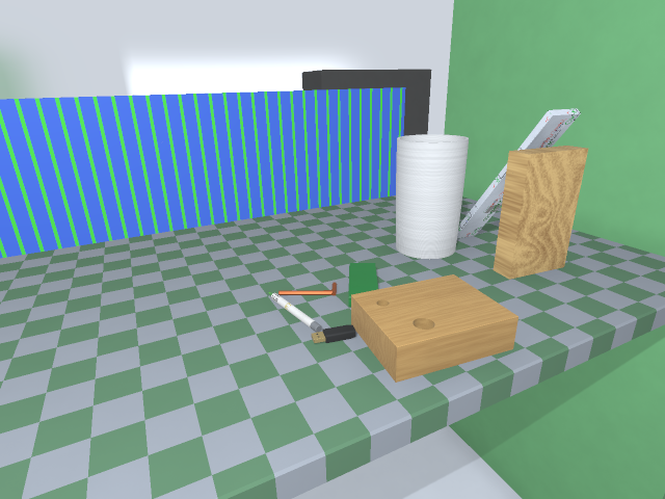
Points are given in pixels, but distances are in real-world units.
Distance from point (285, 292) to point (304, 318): 7.3 centimetres
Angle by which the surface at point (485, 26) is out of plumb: 0°
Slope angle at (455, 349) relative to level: 90°
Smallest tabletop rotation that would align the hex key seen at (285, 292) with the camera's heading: 87°
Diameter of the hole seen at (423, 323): 2.0 centimetres
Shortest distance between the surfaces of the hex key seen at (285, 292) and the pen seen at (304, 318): 0.5 centimetres
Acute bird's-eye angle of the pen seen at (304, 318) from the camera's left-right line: 53°
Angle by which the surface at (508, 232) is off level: 90°
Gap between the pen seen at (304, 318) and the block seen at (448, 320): 3.3 centimetres
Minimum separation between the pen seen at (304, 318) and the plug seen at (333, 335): 0.7 centimetres
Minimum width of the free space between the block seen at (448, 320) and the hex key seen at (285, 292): 6.7 centimetres
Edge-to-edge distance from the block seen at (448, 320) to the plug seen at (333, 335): 0.4 centimetres
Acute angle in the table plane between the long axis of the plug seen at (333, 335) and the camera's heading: 75°
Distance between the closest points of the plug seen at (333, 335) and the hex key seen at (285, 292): 8.0 centimetres
